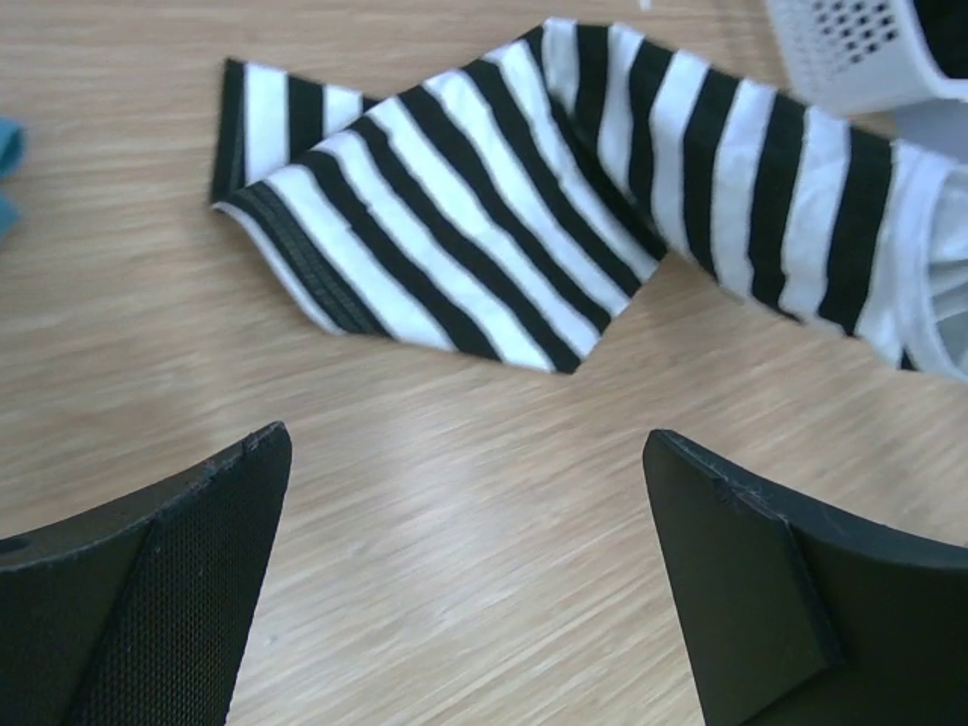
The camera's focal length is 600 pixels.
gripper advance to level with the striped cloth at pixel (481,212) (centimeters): 19.3
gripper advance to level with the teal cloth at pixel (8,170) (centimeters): 11.7
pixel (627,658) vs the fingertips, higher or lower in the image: lower
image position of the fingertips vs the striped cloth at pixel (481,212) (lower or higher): lower
